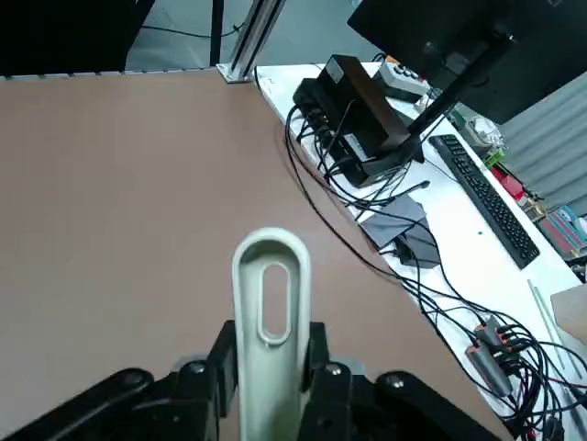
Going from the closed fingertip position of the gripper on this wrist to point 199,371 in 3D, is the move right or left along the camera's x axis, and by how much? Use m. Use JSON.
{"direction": "left", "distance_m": 0.021}

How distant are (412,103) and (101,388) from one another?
1.19 m

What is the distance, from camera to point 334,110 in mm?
762

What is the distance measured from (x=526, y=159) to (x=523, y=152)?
0.07 metres

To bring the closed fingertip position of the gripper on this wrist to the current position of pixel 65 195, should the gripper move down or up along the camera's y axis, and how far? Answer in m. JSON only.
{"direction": "up", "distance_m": 0.090}

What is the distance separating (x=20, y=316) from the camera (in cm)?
37.0

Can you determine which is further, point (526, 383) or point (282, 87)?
point (282, 87)

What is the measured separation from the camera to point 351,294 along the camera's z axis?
1.996ft

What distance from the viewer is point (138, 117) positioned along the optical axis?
1.883ft

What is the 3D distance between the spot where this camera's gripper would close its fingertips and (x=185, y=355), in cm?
32.0

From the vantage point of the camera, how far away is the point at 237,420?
42.2 centimetres

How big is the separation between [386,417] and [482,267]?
2.862 ft

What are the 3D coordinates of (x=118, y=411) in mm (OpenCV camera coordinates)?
(-47, 50, 94)

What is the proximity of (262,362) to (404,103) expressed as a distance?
1.10 metres

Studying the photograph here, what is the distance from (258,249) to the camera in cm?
14.0

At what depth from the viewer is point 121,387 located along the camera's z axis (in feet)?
0.33

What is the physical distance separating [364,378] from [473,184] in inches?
41.07

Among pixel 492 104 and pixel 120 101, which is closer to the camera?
pixel 120 101

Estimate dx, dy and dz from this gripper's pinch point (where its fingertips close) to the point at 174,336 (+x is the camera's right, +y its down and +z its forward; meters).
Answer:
(-0.140, 0.086, 0.280)

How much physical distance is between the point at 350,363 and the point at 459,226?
0.88 meters

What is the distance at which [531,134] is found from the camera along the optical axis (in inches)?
121.07

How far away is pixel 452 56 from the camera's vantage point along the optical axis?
0.82m

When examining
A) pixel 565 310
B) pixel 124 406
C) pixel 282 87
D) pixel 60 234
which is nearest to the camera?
pixel 124 406

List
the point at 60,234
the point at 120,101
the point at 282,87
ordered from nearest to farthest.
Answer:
the point at 60,234 < the point at 120,101 < the point at 282,87

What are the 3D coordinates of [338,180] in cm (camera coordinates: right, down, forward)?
(9.2, -9.5, 75.0)

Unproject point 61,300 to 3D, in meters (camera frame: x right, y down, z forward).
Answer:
(-0.261, 0.084, 0.396)

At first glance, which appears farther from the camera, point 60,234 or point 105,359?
point 60,234
